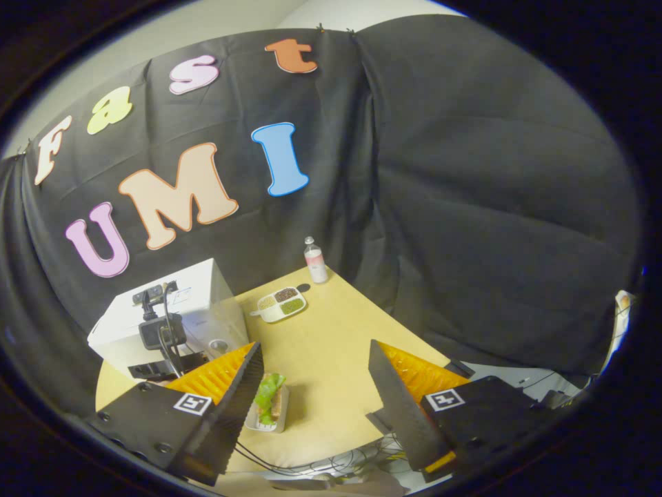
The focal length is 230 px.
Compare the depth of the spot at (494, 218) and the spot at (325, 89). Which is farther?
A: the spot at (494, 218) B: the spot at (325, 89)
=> B
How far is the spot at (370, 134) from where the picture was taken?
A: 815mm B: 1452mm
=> A
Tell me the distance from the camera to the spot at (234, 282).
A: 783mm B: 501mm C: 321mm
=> A
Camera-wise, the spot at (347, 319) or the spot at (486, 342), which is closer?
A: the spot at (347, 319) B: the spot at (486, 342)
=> A
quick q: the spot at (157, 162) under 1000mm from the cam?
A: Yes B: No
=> A
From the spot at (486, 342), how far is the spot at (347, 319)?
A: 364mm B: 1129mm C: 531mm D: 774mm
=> D
